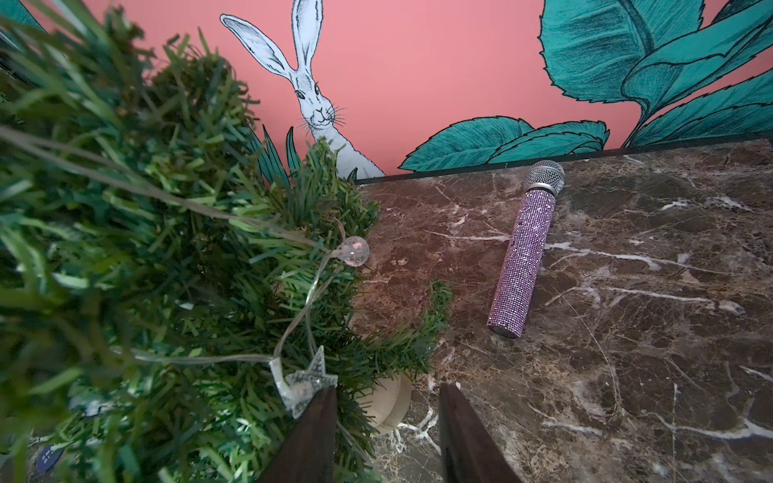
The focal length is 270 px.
If a vertical line is drawn on the image halfway between the star light and the glittery pink microphone, is the star light to its right or left?
(a) left (b) right

(a)

To slide the glittery pink microphone toward the centre of the photo, which side of it should you push on, left or right?
(a) left (b) right

(b)

Scanning the photo bottom row first and moving up, which gets encountered later, the glittery pink microphone or the star light?
(a) the glittery pink microphone (b) the star light

(a)

If the picture were flipped upside down, would the glittery pink microphone be above the star light?
(a) no (b) yes

(a)

